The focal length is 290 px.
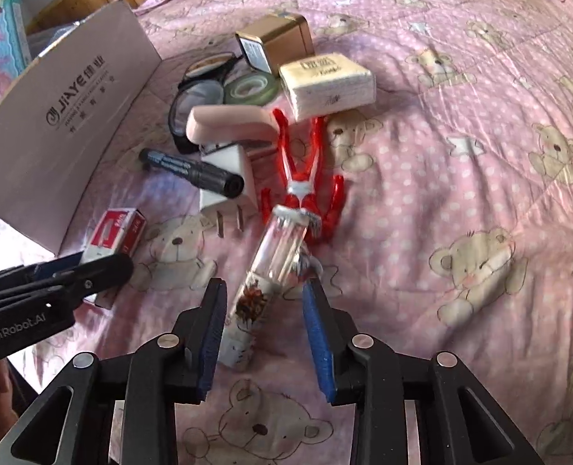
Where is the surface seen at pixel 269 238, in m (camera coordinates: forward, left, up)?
(0.141, 0.009, -0.003)

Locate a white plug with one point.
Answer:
[227, 165]

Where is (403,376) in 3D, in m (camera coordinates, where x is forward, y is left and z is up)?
(0.071, -0.035, -0.042)

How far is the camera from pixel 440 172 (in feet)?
0.500

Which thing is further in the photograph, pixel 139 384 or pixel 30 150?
pixel 30 150

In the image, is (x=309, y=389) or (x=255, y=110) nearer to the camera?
(x=309, y=389)

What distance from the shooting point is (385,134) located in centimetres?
17.4

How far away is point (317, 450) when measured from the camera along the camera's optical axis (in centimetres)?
10.1

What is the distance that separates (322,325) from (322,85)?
138mm

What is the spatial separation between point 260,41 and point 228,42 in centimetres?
14.1

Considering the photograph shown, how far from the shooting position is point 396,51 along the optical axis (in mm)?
216

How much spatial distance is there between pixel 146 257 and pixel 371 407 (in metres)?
0.162

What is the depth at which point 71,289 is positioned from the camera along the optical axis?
0.111 m

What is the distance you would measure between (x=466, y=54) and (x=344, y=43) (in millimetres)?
126

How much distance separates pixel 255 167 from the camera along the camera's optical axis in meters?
0.187

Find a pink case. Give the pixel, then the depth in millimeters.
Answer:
(227, 119), 167 millimeters

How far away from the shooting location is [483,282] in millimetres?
111

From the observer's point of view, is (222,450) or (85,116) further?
(85,116)

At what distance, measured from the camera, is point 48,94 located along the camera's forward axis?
0.563 feet

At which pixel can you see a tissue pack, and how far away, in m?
(326, 85), 0.158 m

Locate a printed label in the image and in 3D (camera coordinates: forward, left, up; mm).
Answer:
(265, 276), at (133, 10, -21)

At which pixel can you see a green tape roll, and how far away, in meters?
[251,87], 0.225 meters
